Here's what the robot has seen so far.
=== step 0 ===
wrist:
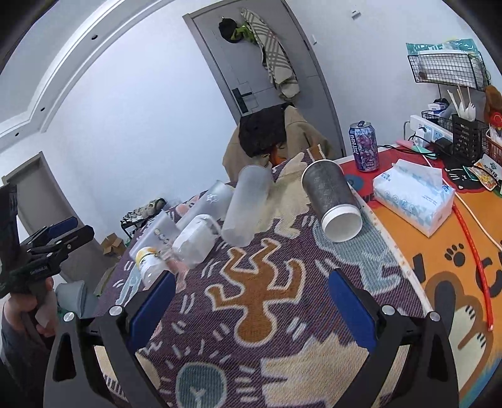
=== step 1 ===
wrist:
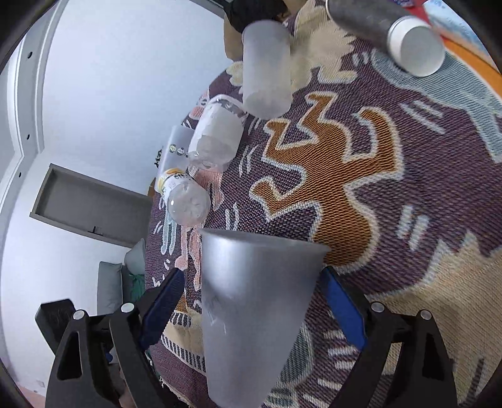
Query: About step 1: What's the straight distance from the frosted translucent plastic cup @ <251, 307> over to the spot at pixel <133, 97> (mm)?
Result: Just about 2039 mm.
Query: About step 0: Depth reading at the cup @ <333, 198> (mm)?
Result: The cup @ <333, 198> sits about 263 mm away.
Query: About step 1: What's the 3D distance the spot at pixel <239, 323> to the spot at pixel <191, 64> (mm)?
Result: Close to 1792 mm.
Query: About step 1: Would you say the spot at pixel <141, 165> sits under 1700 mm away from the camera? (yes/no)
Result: no
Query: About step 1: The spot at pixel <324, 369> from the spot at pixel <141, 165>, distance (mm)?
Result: I'd say 2667 mm.
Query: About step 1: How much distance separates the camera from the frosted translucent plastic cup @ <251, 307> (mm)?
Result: Approximately 96 mm.
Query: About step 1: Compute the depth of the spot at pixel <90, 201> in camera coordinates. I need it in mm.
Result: Around 1955 mm.
